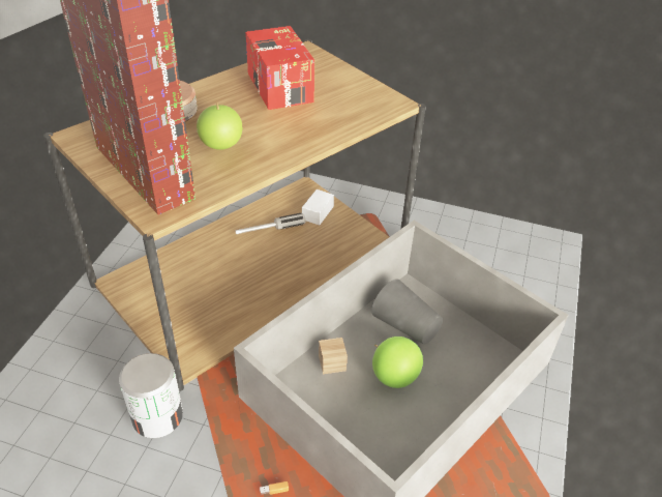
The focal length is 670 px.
> What's farther from the viewpoint: the block seen at x=318, y=206 or the box seen at x=280, y=67?
the block
> Is the spot at x=246, y=269 at a shallower depth than the cube seen at x=332, y=355?
no
> What depth would a depth sensor at the camera report for the spot at x=457, y=213?
53.4 in
> From where this photo was taken, how far away is the spot at x=490, y=330?
44.3 in
> Estimate, in the real 3D scene, the distance from the block seen at x=318, y=206 to the cup seen at x=407, y=312.
12.8 in
> How long would a straight line from the cube seen at x=332, y=355 to the box seen at x=280, y=67 be?
17.4 in
> Find how much deeper the spot at x=618, y=342 is than the spot at x=258, y=323 in this image.
43.9 in
> 60 in — is the cup seen at x=407, y=312 closer than that to the camera?
yes
